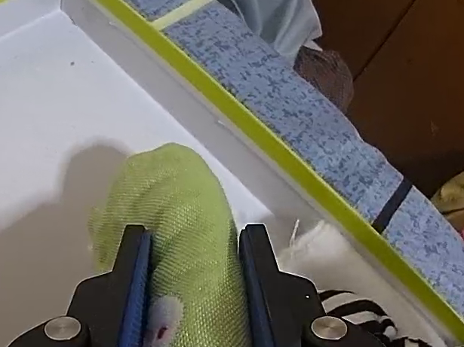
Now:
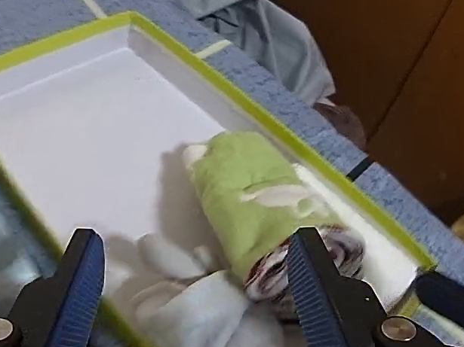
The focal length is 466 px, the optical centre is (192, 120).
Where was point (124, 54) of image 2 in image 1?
[55, 21]
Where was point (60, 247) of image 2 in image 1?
out of view
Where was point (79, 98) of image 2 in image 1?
out of view
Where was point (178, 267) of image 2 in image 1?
out of view
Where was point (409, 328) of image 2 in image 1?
on the gripper
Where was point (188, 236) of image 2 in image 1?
out of view
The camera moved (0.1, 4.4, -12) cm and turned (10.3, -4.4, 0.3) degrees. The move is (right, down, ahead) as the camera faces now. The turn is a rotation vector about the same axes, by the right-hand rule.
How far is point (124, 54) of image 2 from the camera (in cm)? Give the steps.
In image 1: (55, 21)
Lens distortion: too large to triangulate
Estimated depth ~ 35.6 cm
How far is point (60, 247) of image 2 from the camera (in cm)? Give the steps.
In image 1: out of view, so can't triangulate
Estimated depth ~ 20.3 cm
